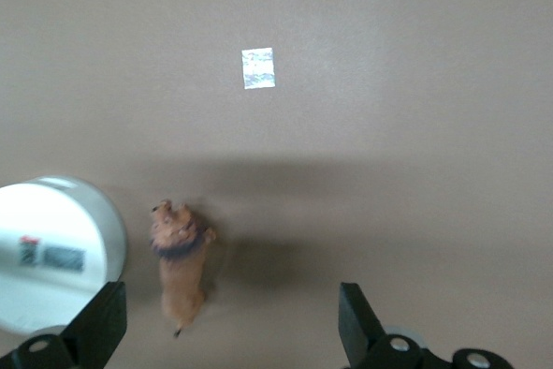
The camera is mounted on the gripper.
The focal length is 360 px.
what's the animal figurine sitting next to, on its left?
It's next to a round white object with a label or print on its face.
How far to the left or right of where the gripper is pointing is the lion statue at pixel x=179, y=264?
left 41mm
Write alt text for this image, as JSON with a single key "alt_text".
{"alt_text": "Blurry view past two black gripper fingers of a small brown animal figurine, a round white object and a small shiny square on a plain surface."}
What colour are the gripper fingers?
The gripper fingers are black.
